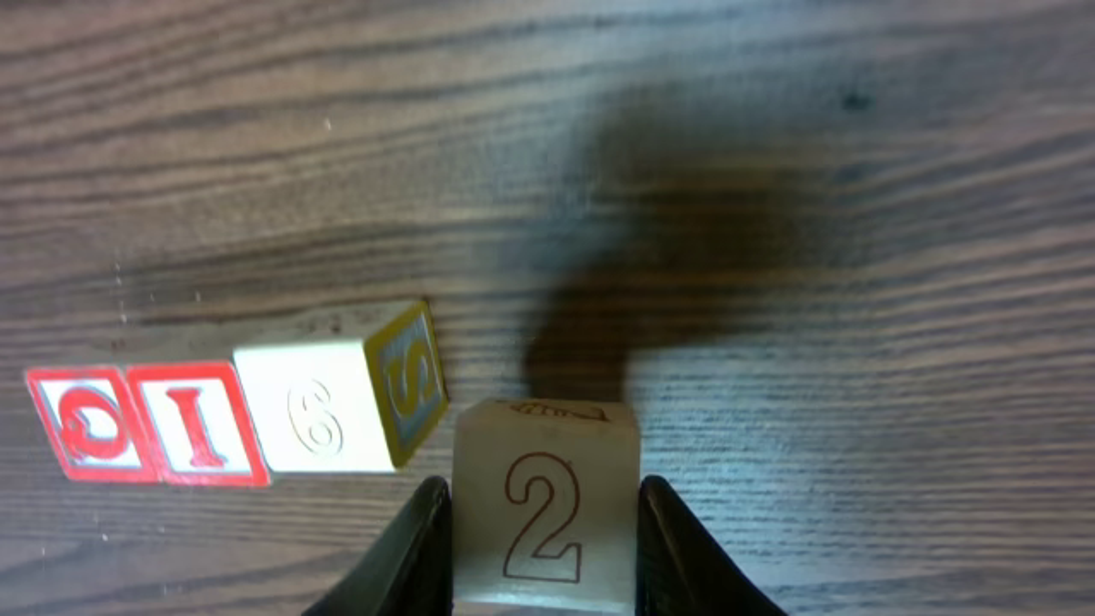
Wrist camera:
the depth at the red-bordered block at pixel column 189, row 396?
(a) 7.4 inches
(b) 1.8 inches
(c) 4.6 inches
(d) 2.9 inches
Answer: (c) 4.6 inches
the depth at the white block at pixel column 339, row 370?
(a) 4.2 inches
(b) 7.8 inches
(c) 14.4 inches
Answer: (a) 4.2 inches
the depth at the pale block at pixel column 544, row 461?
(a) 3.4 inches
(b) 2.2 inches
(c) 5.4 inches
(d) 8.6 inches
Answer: (a) 3.4 inches
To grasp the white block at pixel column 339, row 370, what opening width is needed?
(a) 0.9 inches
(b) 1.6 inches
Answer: (b) 1.6 inches
